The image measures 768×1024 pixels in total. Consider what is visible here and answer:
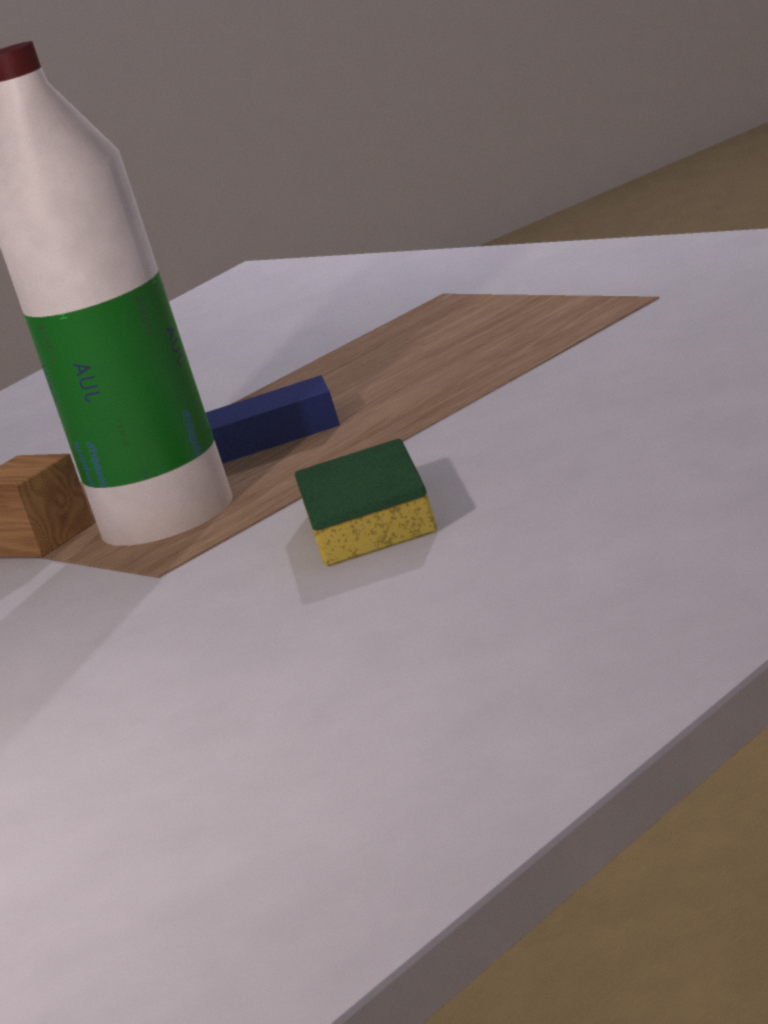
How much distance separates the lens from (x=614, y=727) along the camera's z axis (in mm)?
1166

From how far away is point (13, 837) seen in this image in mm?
1245

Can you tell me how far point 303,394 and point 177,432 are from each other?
15.5 cm

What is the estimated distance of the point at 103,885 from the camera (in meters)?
1.17

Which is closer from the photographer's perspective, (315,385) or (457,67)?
(315,385)

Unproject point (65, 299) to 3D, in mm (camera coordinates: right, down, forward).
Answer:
(-193, -129, 1556)

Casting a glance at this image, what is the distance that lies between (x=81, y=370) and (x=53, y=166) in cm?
12.6

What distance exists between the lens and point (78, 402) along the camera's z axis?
158.3 centimetres

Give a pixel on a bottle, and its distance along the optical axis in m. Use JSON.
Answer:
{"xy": [100, 316], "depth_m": 1.559}

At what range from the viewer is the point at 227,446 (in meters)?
1.72

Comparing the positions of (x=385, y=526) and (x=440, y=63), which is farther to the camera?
(x=440, y=63)

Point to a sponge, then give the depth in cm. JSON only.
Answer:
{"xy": [365, 502], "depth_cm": 147.0}

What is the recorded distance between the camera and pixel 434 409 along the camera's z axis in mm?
1696

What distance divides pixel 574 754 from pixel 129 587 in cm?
46.2

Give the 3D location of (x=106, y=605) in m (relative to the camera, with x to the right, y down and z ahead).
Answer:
(-0.165, 0.055, 1.524)

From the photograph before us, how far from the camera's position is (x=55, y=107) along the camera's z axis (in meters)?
1.55

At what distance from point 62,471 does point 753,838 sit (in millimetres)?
981

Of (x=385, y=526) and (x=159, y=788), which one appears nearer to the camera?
(x=159, y=788)

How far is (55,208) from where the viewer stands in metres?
1.54
